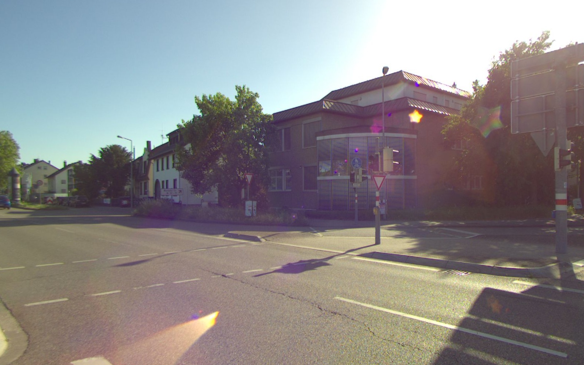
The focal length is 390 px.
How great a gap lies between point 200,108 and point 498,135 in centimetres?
2426

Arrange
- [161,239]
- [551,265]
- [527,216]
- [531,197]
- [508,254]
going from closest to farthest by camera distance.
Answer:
[551,265] < [508,254] < [161,239] < [527,216] < [531,197]

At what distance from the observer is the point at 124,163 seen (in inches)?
2448

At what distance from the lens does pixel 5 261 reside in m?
8.80

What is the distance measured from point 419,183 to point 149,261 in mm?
27632

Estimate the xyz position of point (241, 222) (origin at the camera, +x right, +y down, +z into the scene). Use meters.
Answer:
(-2.73, 2.14, 21.33)

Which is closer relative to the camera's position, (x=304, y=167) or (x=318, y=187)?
(x=318, y=187)

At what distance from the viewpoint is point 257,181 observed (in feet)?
111

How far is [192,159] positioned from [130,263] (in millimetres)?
27655

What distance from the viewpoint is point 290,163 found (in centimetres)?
3679

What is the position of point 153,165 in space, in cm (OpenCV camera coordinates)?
(-1926, -227, 5517)

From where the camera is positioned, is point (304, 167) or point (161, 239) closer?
point (161, 239)

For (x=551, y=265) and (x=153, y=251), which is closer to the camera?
(x=551, y=265)

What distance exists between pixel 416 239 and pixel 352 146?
1832 cm

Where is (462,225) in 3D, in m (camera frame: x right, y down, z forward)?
(8.81, 2.15, 19.59)

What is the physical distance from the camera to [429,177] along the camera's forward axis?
3339cm

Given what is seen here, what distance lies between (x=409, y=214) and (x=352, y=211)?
3.59 metres

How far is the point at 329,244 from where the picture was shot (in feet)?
38.7

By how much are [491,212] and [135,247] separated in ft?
70.1

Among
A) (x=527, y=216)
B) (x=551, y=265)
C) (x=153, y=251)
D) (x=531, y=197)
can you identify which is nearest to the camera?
(x=551, y=265)

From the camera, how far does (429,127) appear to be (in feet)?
110

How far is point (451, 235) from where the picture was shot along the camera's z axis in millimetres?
14518

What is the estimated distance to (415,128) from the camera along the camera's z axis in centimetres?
3129
